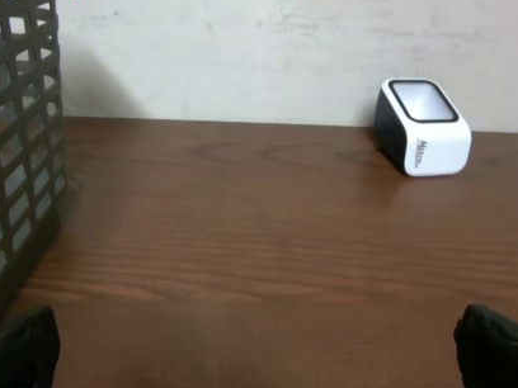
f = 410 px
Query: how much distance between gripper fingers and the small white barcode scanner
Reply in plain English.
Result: roughly 44.1 cm
